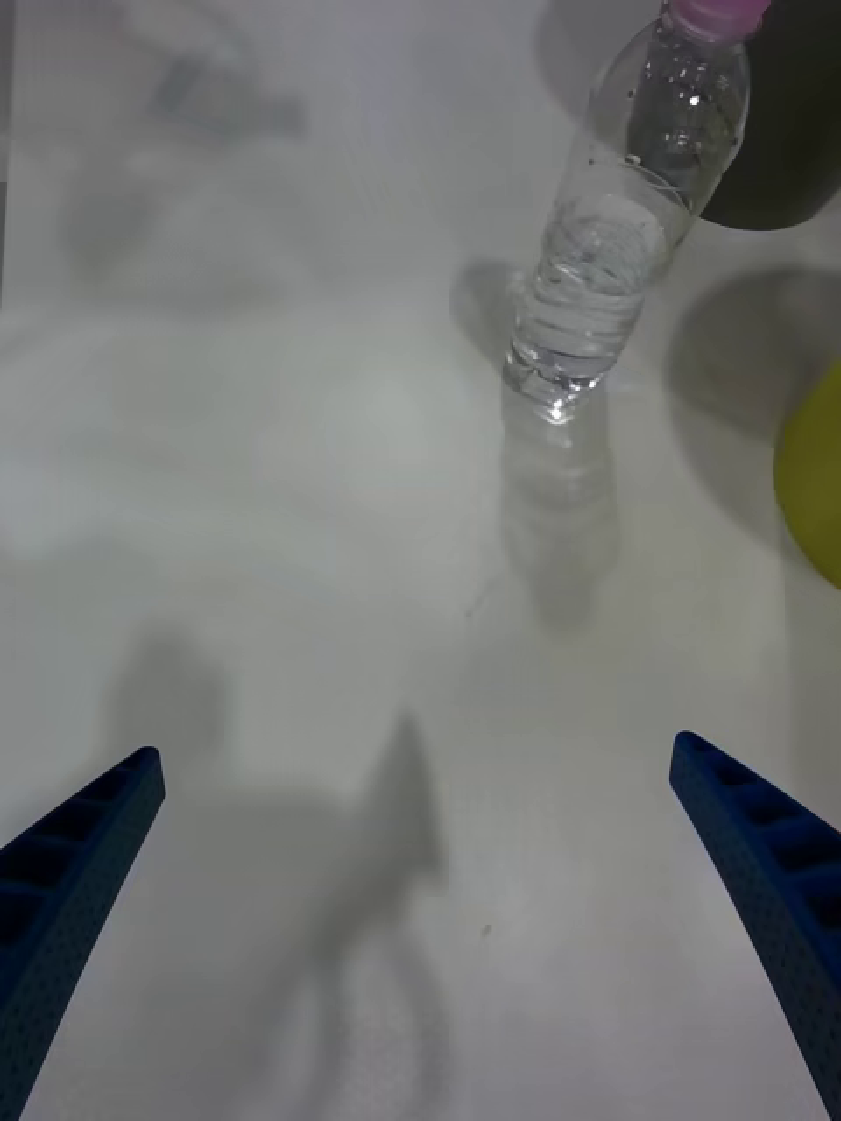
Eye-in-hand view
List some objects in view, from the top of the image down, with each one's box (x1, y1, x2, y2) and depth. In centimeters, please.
clear plastic water bottle: [505, 0, 769, 419]; 25.2 cm
dark gray container: [703, 0, 841, 229]; 42.0 cm

